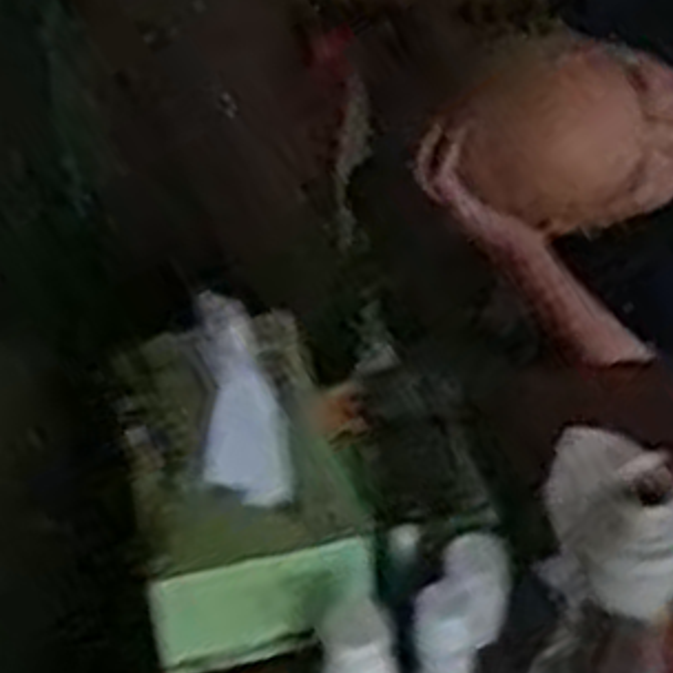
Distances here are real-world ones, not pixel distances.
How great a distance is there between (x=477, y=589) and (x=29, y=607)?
260 millimetres

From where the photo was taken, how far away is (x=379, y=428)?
1.113m

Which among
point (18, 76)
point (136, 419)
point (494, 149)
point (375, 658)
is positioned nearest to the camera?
point (375, 658)

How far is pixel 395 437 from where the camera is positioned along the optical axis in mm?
1116

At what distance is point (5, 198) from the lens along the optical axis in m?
1.350

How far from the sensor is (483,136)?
1441mm

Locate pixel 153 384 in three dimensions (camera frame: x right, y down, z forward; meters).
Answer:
(-0.111, 0.029, 1.050)

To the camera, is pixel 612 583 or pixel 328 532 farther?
pixel 328 532

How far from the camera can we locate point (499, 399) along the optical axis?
1.151 meters

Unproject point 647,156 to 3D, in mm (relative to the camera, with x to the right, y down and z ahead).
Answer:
(257, -149, 1373)

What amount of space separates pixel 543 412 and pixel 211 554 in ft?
0.919

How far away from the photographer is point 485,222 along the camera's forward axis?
140.5cm

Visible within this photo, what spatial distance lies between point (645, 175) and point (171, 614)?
2.003 ft

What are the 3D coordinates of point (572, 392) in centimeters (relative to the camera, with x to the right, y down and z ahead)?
(16.0, 3.9, 113.8)

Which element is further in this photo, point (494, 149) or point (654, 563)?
point (494, 149)

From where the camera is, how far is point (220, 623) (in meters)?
0.980

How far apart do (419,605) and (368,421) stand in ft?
0.530

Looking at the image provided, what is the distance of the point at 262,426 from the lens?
100.9cm

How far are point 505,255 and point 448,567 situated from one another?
48.1 centimetres

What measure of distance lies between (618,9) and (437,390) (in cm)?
58.0

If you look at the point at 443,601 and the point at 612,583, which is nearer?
the point at 612,583

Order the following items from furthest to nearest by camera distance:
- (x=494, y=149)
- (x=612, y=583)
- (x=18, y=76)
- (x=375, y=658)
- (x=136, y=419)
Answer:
(x=494, y=149) > (x=18, y=76) > (x=136, y=419) > (x=375, y=658) > (x=612, y=583)

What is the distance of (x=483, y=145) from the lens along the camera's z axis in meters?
1.428
